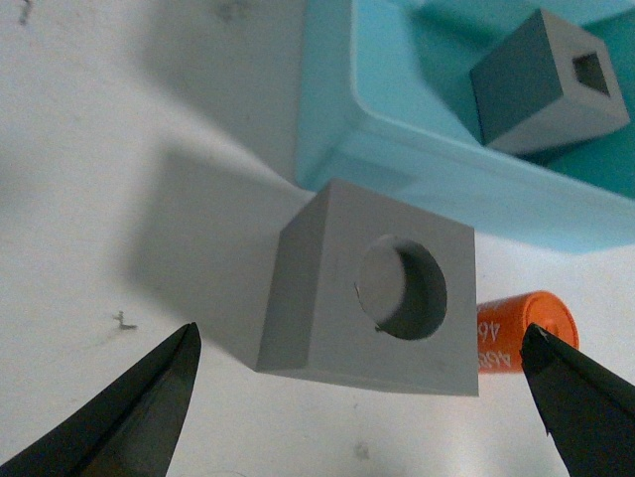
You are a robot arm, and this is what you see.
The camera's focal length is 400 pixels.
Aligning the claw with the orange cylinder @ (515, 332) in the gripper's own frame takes 0.102 m right and 0.084 m down.
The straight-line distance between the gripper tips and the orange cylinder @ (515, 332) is 0.159 m.
